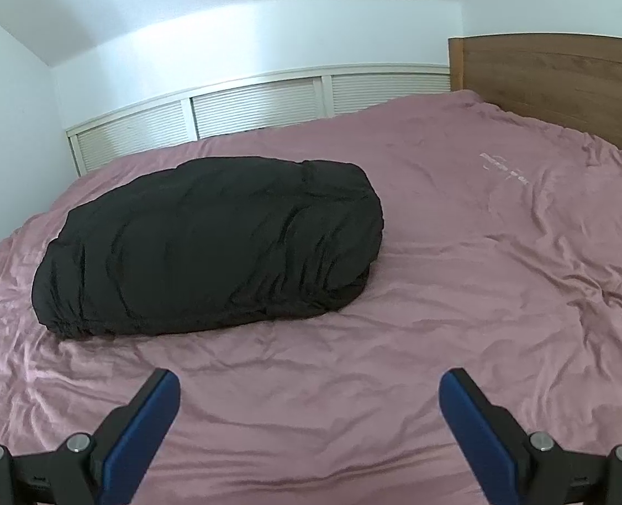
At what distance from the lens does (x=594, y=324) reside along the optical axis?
30.6 centimetres

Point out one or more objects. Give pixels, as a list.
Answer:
- wooden headboard (608, 85)

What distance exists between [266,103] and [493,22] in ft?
3.662

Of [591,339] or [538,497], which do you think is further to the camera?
[591,339]

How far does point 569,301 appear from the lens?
1.141 ft

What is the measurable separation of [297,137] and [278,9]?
0.708 meters

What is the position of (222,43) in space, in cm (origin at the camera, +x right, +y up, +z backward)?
(-39.9, 95.9, -131.3)

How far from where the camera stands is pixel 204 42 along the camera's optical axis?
4.257ft

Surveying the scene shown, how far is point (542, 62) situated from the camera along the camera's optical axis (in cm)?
90.0

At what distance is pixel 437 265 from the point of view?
459 millimetres

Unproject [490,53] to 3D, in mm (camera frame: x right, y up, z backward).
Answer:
(787, 894, -1174)

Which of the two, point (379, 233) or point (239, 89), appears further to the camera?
point (239, 89)

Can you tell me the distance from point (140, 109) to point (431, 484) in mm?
1766

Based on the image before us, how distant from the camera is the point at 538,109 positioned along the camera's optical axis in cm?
101.9

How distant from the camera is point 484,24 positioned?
1127mm

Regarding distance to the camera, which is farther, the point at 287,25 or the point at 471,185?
the point at 287,25

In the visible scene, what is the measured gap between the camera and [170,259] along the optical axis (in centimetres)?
38.9

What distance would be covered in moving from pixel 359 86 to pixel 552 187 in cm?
113.4
